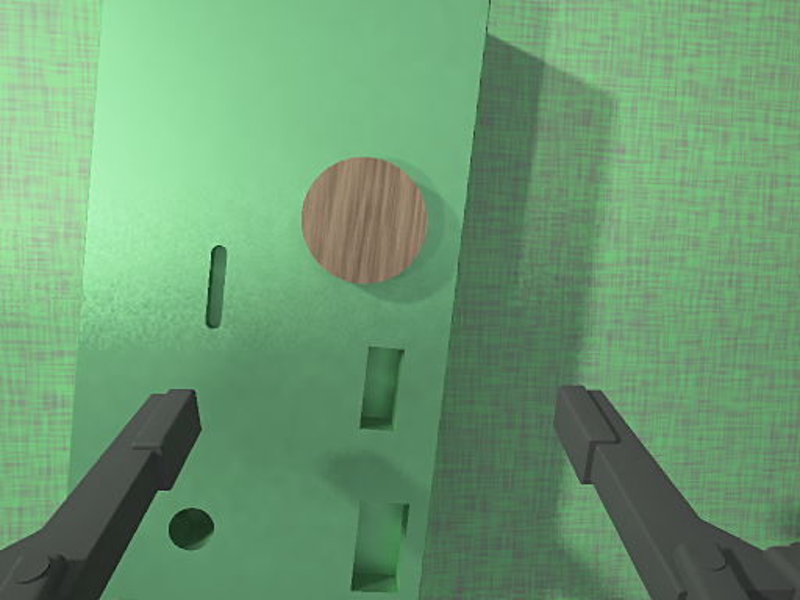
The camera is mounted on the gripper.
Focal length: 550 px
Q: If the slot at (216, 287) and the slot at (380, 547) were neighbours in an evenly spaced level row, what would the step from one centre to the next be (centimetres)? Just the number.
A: 9.0
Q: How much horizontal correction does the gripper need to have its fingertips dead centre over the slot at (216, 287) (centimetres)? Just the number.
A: 5.1
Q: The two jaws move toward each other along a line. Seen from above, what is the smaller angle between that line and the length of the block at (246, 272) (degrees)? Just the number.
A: 83
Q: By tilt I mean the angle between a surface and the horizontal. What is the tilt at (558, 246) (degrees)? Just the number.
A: 0
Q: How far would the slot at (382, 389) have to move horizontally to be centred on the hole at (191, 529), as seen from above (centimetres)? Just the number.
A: 6.7
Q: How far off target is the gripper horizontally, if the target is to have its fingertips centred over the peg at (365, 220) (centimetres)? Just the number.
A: 4.5
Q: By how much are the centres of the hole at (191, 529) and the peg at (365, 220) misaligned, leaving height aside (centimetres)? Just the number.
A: 10.0
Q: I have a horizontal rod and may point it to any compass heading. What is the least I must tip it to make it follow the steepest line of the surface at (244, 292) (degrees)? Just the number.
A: 0
